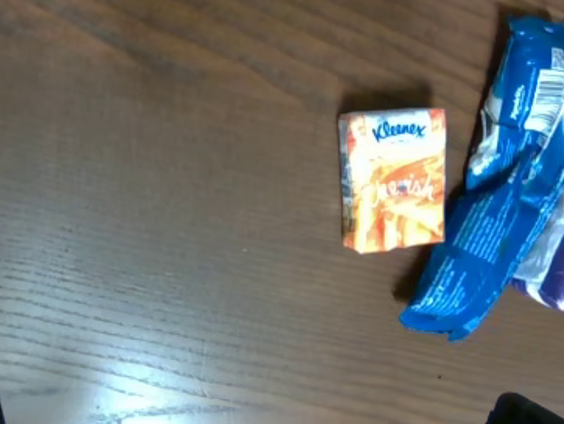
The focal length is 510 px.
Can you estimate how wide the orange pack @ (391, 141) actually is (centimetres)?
I'd estimate 5.5 cm.

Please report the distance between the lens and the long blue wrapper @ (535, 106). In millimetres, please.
Close to 268 mm.

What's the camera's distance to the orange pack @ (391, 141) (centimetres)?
Maybe 25.9 cm.

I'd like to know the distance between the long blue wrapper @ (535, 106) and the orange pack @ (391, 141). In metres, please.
Around 0.083 m, point to point.

